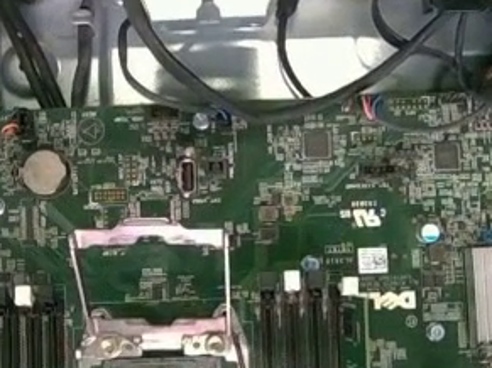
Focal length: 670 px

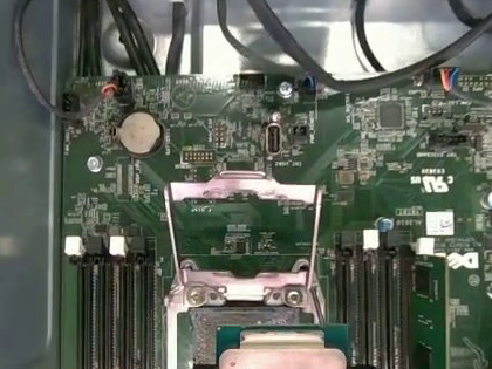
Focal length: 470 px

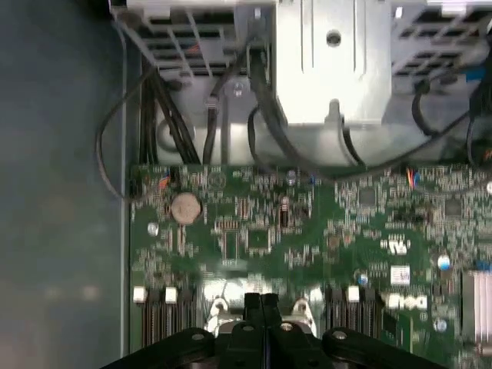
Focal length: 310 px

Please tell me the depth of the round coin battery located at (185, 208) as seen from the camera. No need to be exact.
20 cm.
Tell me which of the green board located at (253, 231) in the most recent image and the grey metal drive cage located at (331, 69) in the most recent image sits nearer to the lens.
The grey metal drive cage.
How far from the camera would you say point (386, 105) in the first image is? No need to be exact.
31 cm.
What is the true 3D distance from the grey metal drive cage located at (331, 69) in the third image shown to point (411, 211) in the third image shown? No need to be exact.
13 cm.
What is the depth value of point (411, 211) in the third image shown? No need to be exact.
20 cm.
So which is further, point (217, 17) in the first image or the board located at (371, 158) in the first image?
The board located at (371, 158) in the first image.
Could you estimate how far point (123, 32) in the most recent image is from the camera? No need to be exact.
20 cm.
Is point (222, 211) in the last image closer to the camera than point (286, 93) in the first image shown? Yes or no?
Yes.
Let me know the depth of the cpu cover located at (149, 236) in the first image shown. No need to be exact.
30 cm.
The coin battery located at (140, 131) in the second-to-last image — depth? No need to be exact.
23 cm.
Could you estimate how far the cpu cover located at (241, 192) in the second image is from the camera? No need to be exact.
23 cm.
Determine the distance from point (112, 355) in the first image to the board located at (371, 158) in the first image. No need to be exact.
14 cm.
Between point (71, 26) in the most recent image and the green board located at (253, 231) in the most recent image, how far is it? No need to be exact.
15 cm.
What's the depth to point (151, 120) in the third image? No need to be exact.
22 cm.
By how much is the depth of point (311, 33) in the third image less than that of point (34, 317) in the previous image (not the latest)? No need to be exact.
8 cm.
